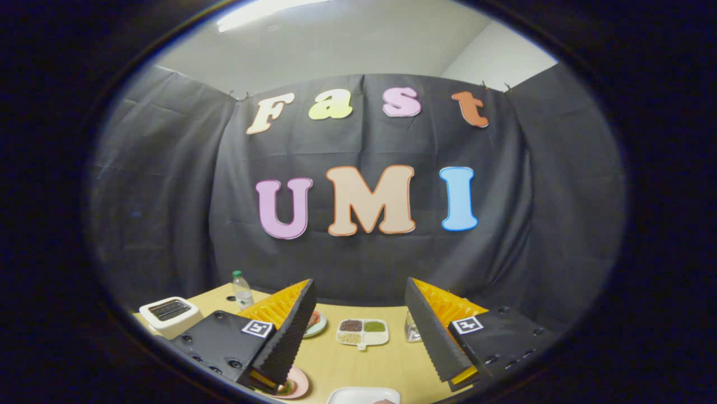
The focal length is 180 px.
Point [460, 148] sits 676 mm from the camera.
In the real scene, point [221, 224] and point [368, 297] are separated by 850 mm, point to point.
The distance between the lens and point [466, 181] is 674 mm.
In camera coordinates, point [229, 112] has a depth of 806 mm.
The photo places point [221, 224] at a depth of 761 mm.
